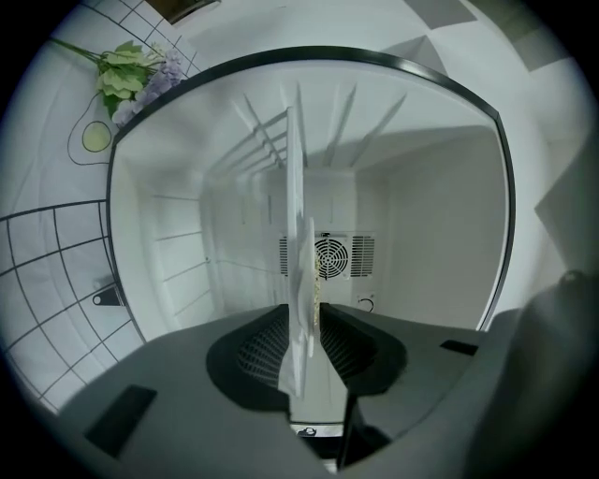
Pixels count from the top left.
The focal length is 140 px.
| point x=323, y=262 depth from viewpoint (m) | 0.271 |
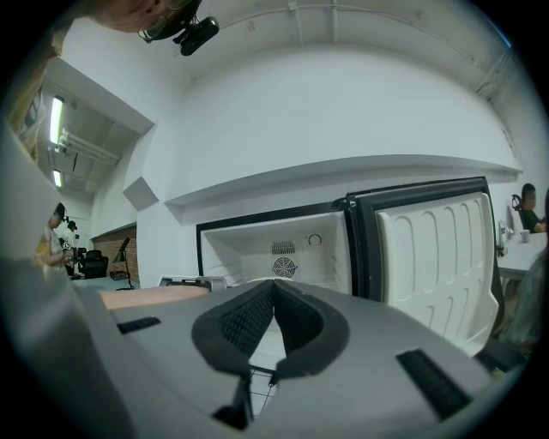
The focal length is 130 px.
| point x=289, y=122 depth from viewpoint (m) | 0.553 |
